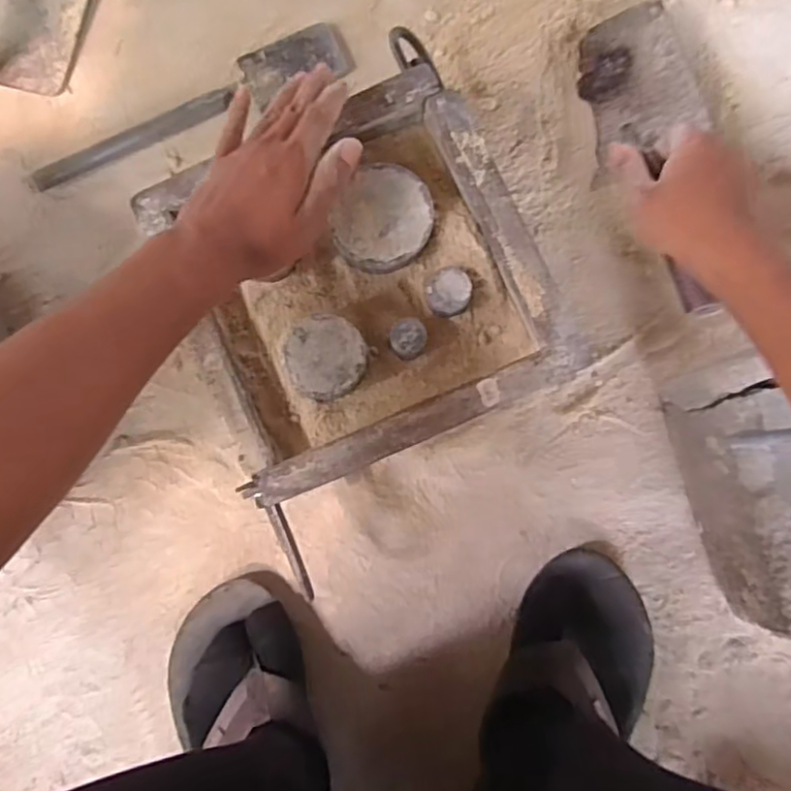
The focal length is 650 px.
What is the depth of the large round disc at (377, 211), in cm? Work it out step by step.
Endpoints: (381, 162), (381, 274)
True size ~ 8.0 cm
Apparent size = 274 - 162 = 112 px
Distance from the camera = focal length * true size / apparent size = 650 * 8.0 / 112 = 46.4 cm
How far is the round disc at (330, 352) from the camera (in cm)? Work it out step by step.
Endpoints: (281, 358), (369, 358)
True size ~ 6.2 cm
Apparent size = 369 - 281 = 88 px
Distance from the camera = focal length * true size / apparent size = 650 * 6.2 / 88 = 45.8 cm
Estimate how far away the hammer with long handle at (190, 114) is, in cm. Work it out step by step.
Endpoints: (30, 178), (350, 50)
True size ~ 31.8 cm
Apparent size = sqrt((350 - 30)**2 + (178 - 50)**2) = 345 px
Distance from the camera = focal length * true size / apparent size = 650 * 31.8 / 345 = 59.9 cm
